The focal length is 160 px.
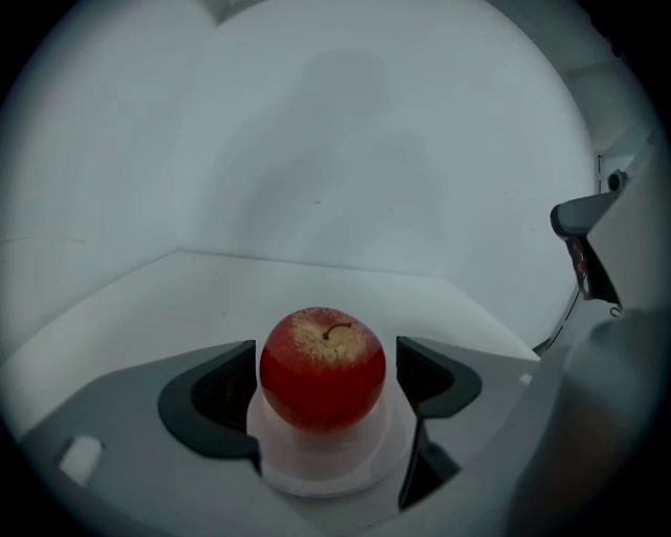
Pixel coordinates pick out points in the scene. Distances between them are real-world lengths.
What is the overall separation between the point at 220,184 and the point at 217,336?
0.352m

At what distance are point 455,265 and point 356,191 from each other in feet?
1.215

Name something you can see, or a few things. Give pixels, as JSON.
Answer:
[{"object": "red apple", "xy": [322, 366]}, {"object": "small white plate", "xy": [324, 467]}]

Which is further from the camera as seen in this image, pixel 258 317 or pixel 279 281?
pixel 279 281

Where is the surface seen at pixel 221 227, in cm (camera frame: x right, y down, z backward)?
(-28.6, -10.0, -34.4)

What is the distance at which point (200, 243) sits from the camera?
0.352 meters

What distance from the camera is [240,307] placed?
0.208 meters

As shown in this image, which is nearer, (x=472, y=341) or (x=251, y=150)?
(x=472, y=341)

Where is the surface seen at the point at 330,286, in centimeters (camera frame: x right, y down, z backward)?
(-0.8, 4.0, -30.5)

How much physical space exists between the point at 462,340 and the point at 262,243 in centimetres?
44.9

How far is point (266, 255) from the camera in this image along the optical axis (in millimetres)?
378

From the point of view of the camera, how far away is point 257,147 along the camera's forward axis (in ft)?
0.959

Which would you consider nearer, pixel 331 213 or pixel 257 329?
pixel 257 329

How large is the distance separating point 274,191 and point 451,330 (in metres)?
0.447

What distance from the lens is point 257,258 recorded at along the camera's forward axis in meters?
0.379

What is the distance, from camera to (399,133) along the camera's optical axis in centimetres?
29.9

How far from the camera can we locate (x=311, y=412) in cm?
6.1

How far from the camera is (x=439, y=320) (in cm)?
24.0
